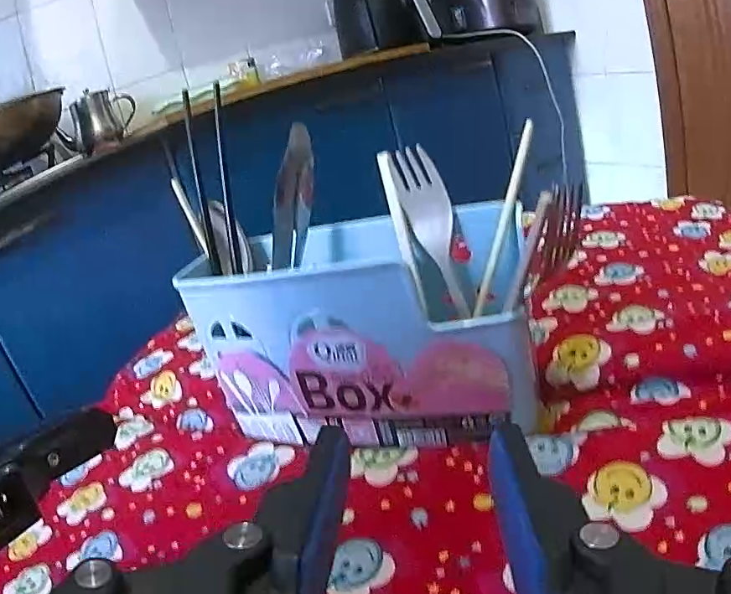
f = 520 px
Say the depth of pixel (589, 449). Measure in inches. 8.6 inches
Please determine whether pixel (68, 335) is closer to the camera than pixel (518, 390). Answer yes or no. no
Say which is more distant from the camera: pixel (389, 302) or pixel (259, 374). pixel (259, 374)
